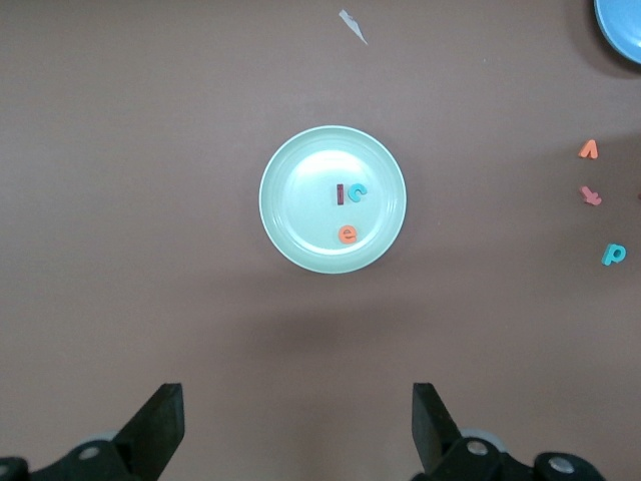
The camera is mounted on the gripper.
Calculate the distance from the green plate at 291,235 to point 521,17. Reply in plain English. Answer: Around 42.0cm, point to point.
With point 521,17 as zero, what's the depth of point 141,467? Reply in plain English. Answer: That's about -39.0cm.
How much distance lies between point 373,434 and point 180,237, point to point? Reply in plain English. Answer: Somewhere around 41.4cm.
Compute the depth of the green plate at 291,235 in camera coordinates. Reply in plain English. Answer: Somewhere near 53.9cm.
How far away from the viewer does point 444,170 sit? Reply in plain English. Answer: Estimated at 53.8cm.
